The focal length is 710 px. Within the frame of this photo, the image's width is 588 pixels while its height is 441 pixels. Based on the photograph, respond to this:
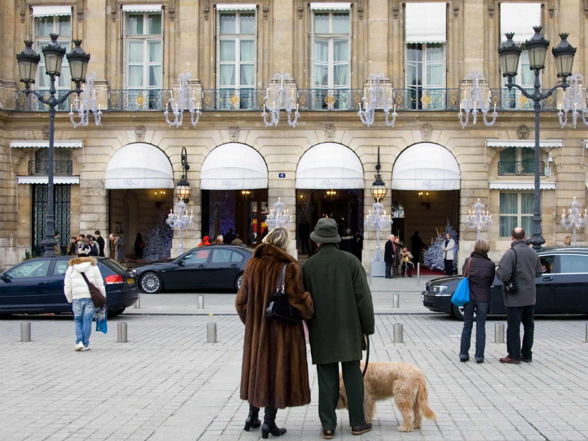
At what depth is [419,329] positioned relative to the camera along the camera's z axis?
553 inches

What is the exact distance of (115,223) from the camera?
31217 millimetres

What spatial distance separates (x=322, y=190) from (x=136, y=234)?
9.07 m

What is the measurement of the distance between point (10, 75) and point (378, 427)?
2695cm

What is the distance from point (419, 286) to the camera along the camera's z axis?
2302 cm

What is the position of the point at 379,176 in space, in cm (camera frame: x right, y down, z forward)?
(334, -173, 2755)

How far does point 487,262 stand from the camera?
1000 centimetres

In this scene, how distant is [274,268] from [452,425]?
2.32m

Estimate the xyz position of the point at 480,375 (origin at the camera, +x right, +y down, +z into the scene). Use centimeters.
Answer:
(242, 202, 915)

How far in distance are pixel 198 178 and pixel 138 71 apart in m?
5.31

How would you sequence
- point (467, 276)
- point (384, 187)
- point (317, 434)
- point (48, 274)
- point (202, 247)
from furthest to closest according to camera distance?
point (384, 187)
point (202, 247)
point (48, 274)
point (467, 276)
point (317, 434)

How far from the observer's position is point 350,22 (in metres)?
28.9

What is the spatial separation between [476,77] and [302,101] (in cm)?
692

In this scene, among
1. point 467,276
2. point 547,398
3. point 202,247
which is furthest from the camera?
point 202,247

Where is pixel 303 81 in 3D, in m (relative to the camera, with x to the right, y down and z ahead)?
(0.40, -5.64, 28.70)

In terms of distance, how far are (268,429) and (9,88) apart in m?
26.5

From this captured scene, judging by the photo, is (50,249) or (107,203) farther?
(107,203)

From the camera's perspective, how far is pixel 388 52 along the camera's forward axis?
28331 millimetres

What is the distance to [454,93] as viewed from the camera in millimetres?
28201

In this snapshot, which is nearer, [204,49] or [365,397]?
[365,397]

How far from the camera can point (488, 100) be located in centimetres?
2746

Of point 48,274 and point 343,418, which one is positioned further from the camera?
point 48,274

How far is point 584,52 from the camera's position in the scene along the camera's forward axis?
2825cm
